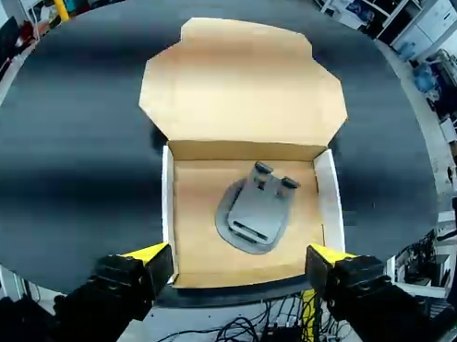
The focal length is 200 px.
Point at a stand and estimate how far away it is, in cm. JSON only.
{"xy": [257, 214], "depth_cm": 20.7}
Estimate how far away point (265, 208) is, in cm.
21.0
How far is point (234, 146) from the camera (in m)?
0.209
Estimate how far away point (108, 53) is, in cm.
25.1
